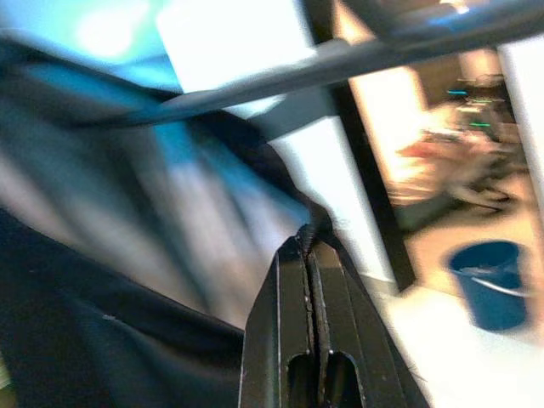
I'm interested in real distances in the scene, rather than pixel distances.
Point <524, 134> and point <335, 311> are 44 in apart.
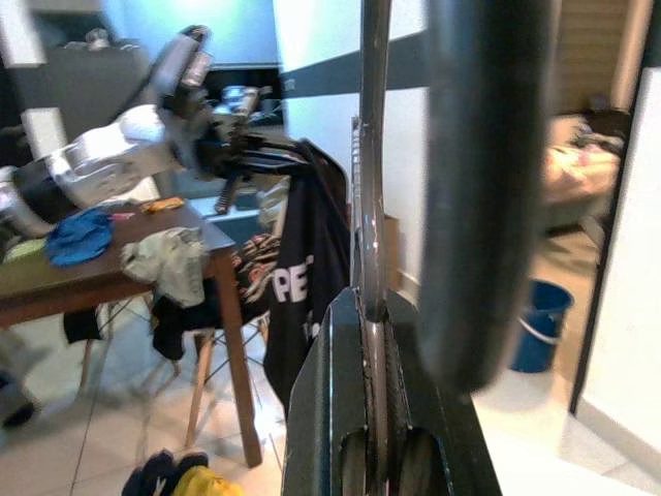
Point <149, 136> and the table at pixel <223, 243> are 25 in apart.
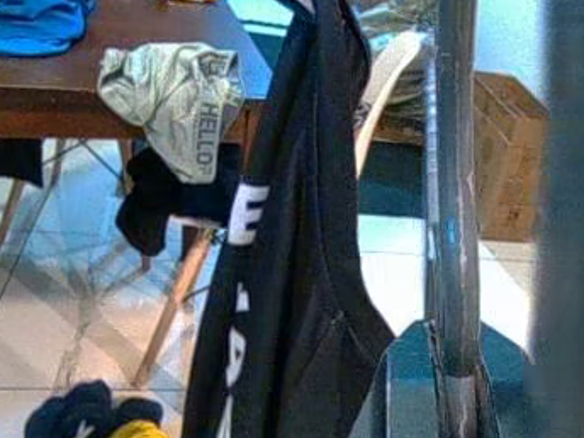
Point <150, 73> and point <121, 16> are 11 in apart.
